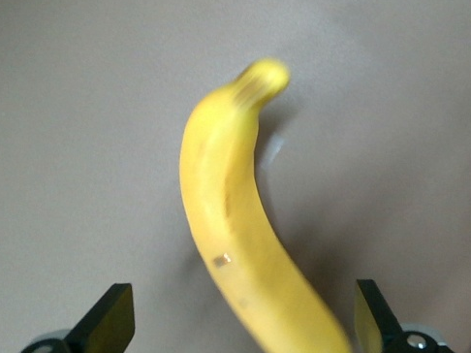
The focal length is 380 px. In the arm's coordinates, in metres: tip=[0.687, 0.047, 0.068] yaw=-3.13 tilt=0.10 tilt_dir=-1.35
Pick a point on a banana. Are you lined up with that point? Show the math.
Banana: pixel (274, 303)
Where the gripper would land: (251, 272)
Offset right in the picture ≈ 0.012 m
Offset up in the picture ≈ -0.016 m
Picture right, in the arm's axes = (cos(yaw), sin(yaw)) = (cos(-3.13), sin(-3.13)) = (-1.000, -0.012)
Picture up, in the arm's axes = (-sin(yaw), cos(yaw)) = (0.012, -1.000)
Move = offset right * picture right + offset up * picture up = 0.012 * (-1.000, -0.012) + (-0.016) * (0.012, -1.000) = (-0.012, 0.016) m
Goal = tip + move = (0.687, 0.047) + (-0.012, 0.016) = (0.675, 0.063) m
Length of the move = sqrt((-0.012)^2 + 0.016^2) = 0.02000 m
Lined up (within 0.02 m)? 0.02000 >= 0.02, so no
